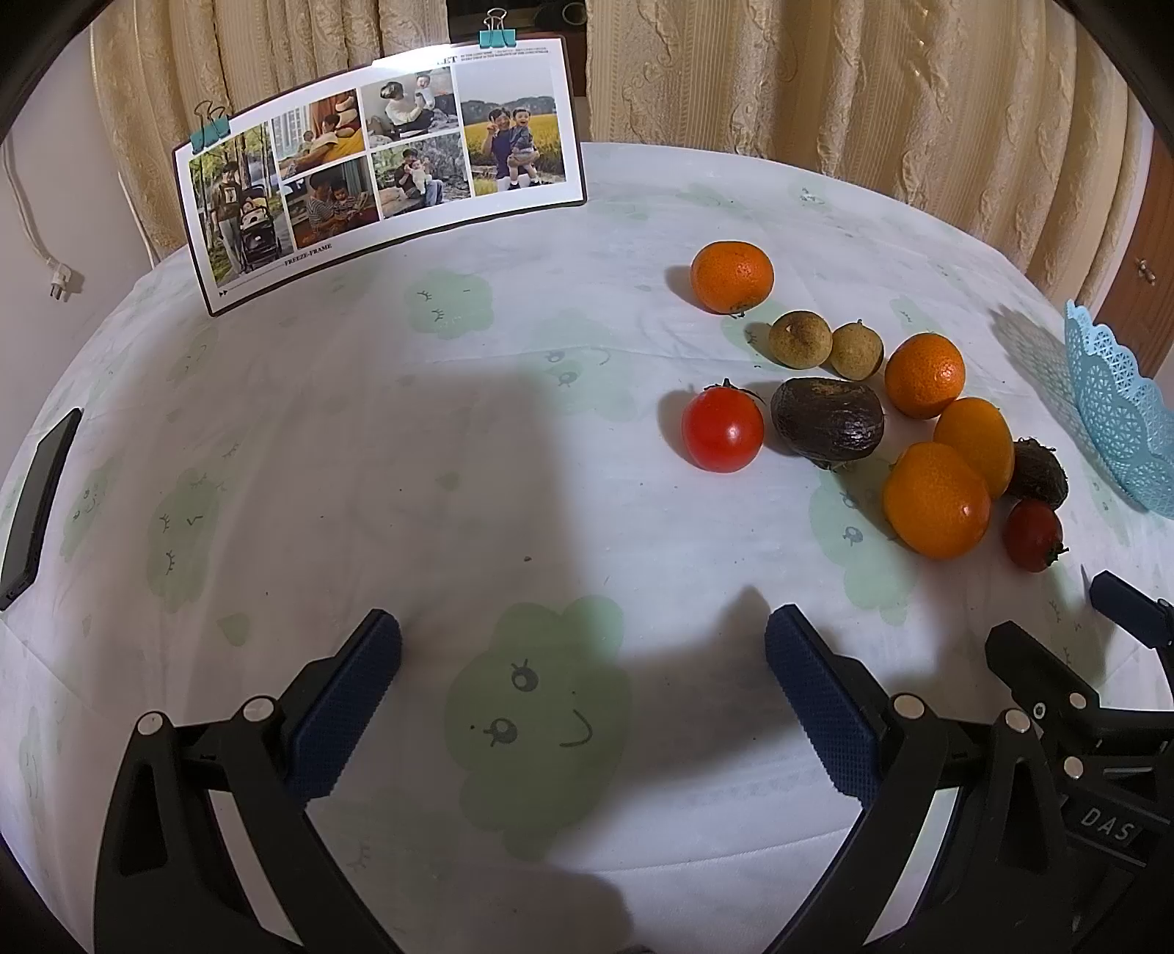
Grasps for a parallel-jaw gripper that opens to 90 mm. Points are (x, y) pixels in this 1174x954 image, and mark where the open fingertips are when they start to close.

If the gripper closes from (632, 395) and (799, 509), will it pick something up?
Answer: Yes

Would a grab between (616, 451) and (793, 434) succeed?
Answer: No

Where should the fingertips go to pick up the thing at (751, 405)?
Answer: [[710, 378], [710, 525]]

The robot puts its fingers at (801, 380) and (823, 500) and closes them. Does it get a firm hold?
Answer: Yes

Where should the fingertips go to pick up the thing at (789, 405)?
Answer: [[824, 373], [829, 525]]

